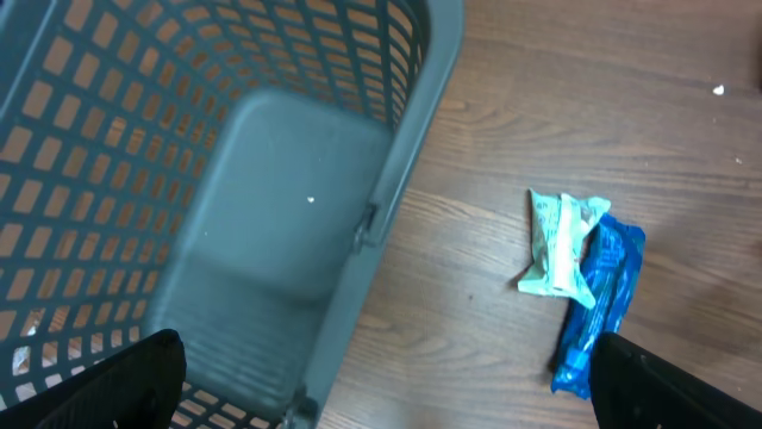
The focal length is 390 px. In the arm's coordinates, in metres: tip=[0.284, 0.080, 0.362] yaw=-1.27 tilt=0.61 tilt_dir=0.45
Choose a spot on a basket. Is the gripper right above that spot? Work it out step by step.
Basket: pixel (405, 155)
Spot straight below the gripper: (412, 288)
Offset right in the image ~ 0.002 m
Offset up in the image ~ 0.079 m
Image right, in the arm's axes = (cos(yaw), sin(yaw)) = (cos(-1.27), sin(-1.27)) = (0.296, -0.955)
Image up, in the arm's axes = (-sin(yaw), cos(yaw)) = (0.955, 0.296)
Move = offset right * image right + offset up * image up = 0.002 * (0.296, -0.955) + 0.079 * (0.955, 0.296) = (0.076, 0.021) m
Goal = tip + move = (0.284, 0.080) + (0.076, 0.021) = (0.360, 0.101) m
Length of the move = sqrt(0.076**2 + 0.021**2) = 0.079 m
Lined up (within 0.02 m)? 0.079 >= 0.02, so no
